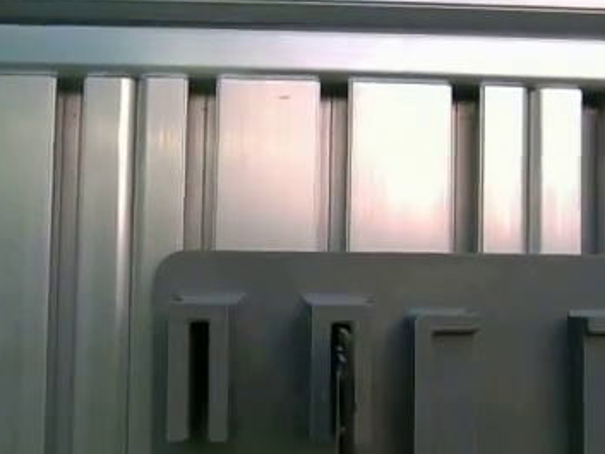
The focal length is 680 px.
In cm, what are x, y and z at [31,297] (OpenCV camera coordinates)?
(-7.9, 2.1, 19.6)

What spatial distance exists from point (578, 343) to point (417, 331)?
0.152 ft

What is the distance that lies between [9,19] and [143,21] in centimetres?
4.0

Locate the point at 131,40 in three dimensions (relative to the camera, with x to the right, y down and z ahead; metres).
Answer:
(-0.051, -0.055, 0.203)

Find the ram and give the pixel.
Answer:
(343,446)

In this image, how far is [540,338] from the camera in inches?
7.60

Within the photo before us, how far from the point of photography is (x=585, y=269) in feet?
0.643

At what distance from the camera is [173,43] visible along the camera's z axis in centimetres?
20.4

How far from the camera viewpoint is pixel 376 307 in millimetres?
192

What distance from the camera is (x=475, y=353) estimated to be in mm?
185

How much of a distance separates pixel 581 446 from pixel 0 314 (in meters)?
0.169

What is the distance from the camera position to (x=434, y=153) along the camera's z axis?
204 millimetres

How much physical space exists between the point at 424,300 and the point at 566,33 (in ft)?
0.305

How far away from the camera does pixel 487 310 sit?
0.633ft

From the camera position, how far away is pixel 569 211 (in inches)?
8.04
